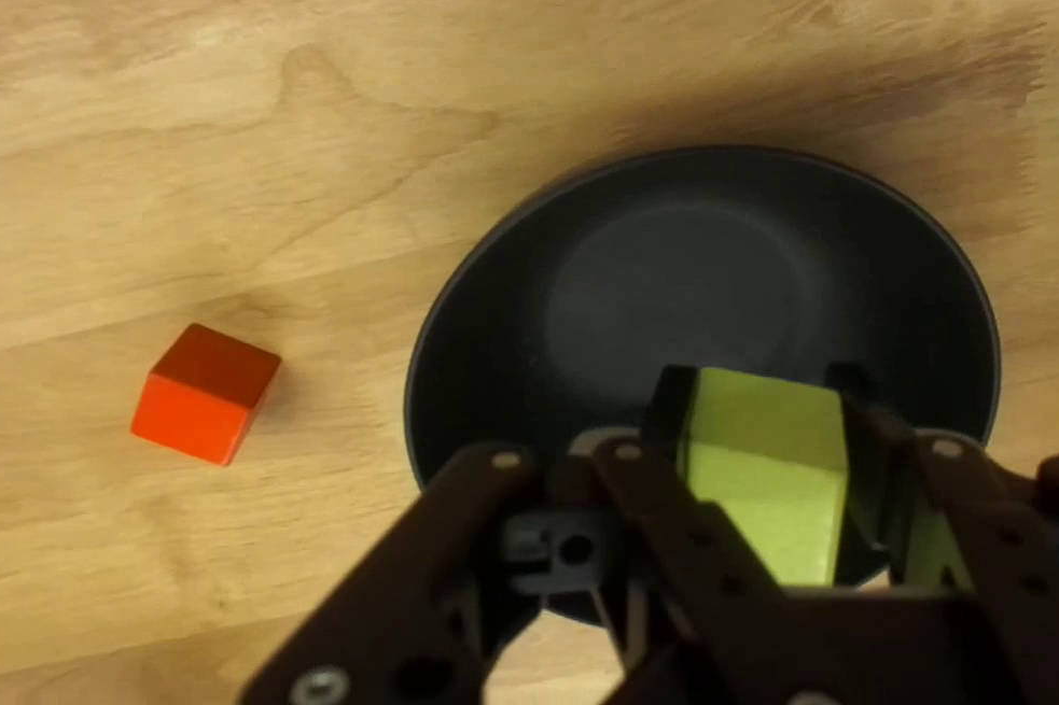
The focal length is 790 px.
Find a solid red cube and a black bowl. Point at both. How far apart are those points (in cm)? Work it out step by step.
Solid red cube: pixel (212, 372), depth ≈ 26.6 cm
Black bowl: pixel (734, 256), depth ≈ 27.1 cm
Gap across the image ≈ 18.0 cm
Depth gap = 27.1 − 26.6 = 0.5 cm
Straight-line distance = √(gap across the image² + depth gap²) = √(18.0² + 0.5²) = 18.0 cm
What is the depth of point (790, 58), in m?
0.243
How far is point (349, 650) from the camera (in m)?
0.084
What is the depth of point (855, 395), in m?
0.162
